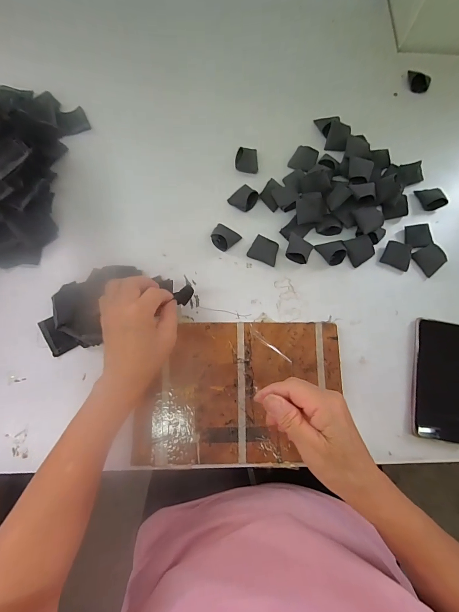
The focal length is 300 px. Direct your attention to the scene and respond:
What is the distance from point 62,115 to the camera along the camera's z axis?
494 mm

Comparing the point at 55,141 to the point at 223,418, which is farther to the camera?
the point at 55,141

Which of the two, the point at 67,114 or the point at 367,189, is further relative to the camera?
the point at 67,114

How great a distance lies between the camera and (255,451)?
1.241 feet

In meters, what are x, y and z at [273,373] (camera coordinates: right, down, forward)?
(0.059, 0.090, 0.400)

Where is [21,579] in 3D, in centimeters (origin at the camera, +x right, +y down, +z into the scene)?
(-15.9, 20.9, 23.0)

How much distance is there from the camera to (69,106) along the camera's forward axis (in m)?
0.502

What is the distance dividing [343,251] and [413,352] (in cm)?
17.1

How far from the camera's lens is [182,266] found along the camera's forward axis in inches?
17.49

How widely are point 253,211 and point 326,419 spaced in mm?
329

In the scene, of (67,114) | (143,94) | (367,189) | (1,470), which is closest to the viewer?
(1,470)

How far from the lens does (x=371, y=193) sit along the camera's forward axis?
17.25 inches

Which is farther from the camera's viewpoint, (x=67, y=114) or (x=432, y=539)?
(x=67, y=114)

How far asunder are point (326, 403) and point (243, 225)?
300 millimetres

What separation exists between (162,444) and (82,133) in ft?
1.633

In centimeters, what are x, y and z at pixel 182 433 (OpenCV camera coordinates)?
(-6.0, 16.1, 38.0)

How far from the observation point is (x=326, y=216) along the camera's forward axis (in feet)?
1.516

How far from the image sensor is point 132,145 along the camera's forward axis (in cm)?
50.7

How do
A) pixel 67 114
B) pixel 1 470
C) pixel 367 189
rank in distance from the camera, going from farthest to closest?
1. pixel 67 114
2. pixel 367 189
3. pixel 1 470

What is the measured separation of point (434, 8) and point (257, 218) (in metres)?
0.478

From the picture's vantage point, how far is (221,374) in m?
0.399

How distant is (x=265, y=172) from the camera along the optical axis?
1.582 ft

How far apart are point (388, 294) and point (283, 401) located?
11.22 inches
